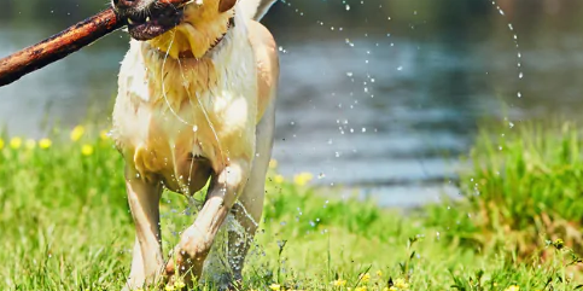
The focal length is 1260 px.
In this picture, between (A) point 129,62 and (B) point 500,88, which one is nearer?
(A) point 129,62

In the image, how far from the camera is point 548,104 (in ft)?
60.4

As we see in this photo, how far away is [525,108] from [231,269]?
1260 centimetres

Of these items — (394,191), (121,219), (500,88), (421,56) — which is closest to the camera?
(121,219)

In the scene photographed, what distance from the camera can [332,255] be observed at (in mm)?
8169

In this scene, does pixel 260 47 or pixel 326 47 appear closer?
pixel 260 47

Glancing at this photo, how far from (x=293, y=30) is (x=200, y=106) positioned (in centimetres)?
2696

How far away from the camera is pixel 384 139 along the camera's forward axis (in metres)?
15.0

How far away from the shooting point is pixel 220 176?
18.5 ft

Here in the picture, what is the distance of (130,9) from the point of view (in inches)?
201

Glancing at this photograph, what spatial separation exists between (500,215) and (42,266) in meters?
3.55

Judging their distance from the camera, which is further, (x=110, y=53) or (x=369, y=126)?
(x=110, y=53)

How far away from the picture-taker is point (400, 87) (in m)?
20.3

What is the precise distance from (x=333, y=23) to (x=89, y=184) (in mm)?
27082

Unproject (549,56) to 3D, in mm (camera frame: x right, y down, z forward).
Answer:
(4960, -1731, 24774)

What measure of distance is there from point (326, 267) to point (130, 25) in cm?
205

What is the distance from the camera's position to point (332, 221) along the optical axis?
925 cm

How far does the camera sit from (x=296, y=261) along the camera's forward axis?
7637 millimetres

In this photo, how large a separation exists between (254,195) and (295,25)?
28.4 meters

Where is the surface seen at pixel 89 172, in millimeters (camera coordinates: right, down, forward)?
(-1428, 191, 8858)

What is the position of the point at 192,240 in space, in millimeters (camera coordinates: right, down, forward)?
(-435, 419, 5535)

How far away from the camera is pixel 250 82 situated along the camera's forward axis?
18.7 ft

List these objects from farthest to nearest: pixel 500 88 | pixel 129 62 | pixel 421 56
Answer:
pixel 421 56, pixel 500 88, pixel 129 62
